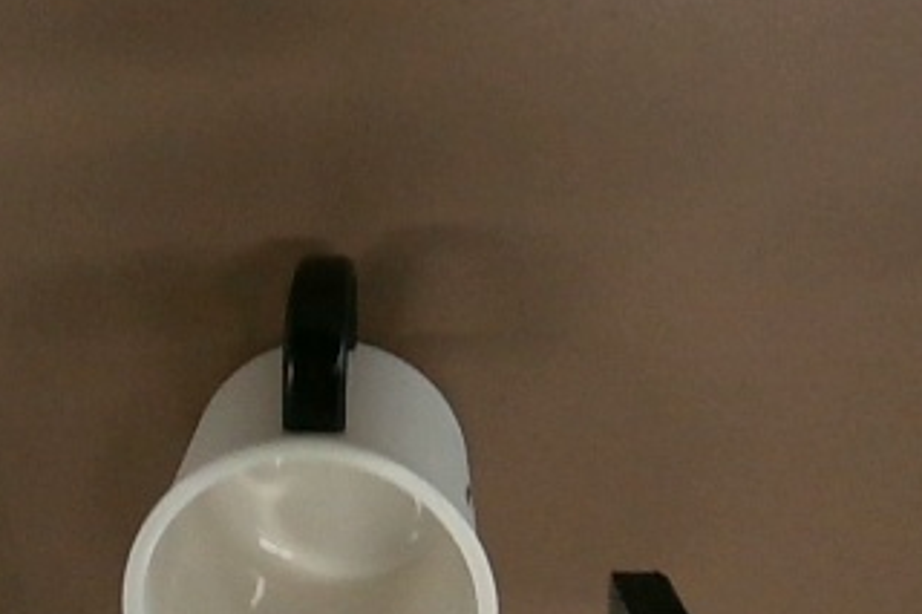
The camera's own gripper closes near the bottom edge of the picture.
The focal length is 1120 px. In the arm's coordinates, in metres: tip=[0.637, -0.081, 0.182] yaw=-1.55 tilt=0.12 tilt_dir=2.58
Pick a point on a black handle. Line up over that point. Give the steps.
Black handle: pixel (321, 312)
Where the gripper would land: (347, 289)
Error right in the picture ≈ -0.006 m
Error up in the picture ≈ -0.003 m
Picture right, in the arm's axes = (cos(yaw), sin(yaw)) = (cos(-1.55), sin(-1.55)) = (0.021, -1.000)
Picture up, in the arm's axes = (-sin(yaw), cos(yaw)) = (1.000, 0.021)
Move = error right × picture right + error up × picture up = -0.006 × (0.021, -1.000) + (-0.003) × (1.000, 0.021) = (-0.003, 0.006) m
Goal = tip + move = (0.637, -0.081) + (-0.003, 0.006) = (0.634, -0.075) m
Distance to move = √((-0.003)² + 0.006²) = 0.007 m
Lined up already (within 0.02 m)? 0.007 < 0.02, so yes
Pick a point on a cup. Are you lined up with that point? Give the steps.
Cup: pixel (306, 575)
Where the gripper would land: (347, 289)
Error right in the picture ≈ -0.016 m
Error up in the picture ≈ -0.108 m
Picture right, in the arm's axes = (cos(yaw), sin(yaw)) = (cos(-1.55), sin(-1.55)) = (0.021, -1.000)
Picture up, in the arm's axes = (-sin(yaw), cos(yaw)) = (1.000, 0.021)
Move = error right × picture right + error up × picture up = -0.016 × (0.021, -1.000) + (-0.108) × (1.000, 0.021) = (-0.108, 0.014) m
Goal = tip + move = (0.637, -0.081) + (-0.108, 0.014) = (0.529, -0.067) m
Distance to move = √((-0.108)² + 0.014²) = 0.109 m
Lined up (within 0.02 m)? 0.109 ≥ 0.02, so no
